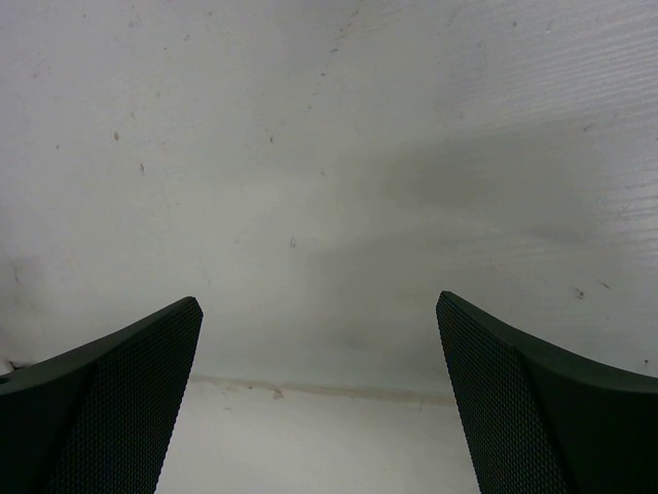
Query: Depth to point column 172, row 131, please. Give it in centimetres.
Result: From the viewpoint of this photo, point column 172, row 131 is 24.5 centimetres away.
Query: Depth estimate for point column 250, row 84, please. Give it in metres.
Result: The distance between the lens and point column 250, row 84 is 0.209 metres.
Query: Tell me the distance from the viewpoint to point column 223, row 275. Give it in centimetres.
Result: Looking through the camera, point column 223, row 275 is about 27.9 centimetres away.
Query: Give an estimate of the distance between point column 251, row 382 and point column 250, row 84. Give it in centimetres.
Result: Straight-line distance, point column 251, row 382 to point column 250, row 84: 21.8 centimetres.
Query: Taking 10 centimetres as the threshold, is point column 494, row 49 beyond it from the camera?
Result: yes
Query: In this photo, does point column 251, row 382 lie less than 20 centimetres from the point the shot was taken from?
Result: no
